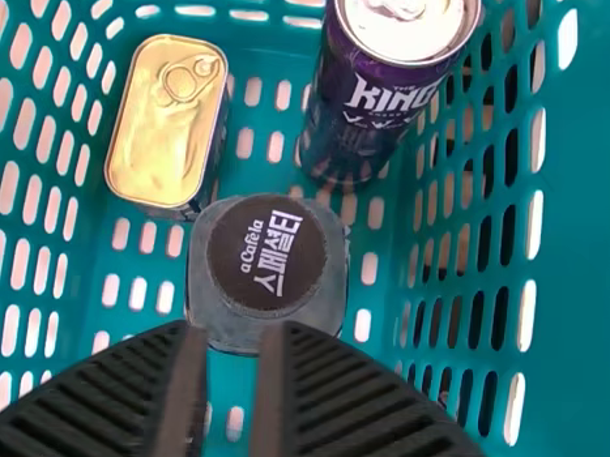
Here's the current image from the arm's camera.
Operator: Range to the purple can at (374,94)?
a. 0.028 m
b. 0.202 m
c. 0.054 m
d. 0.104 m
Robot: b
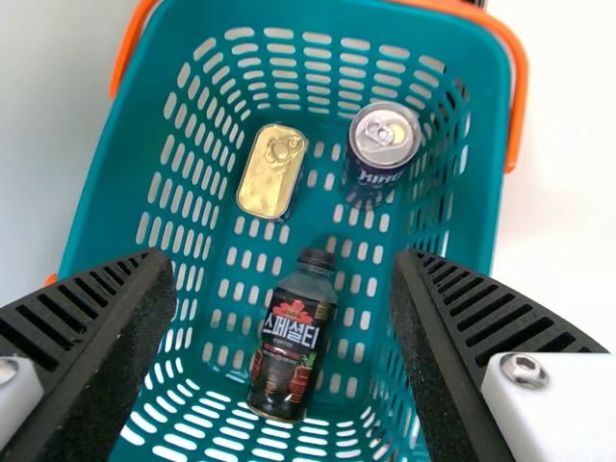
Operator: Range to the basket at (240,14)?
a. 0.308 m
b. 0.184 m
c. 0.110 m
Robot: a
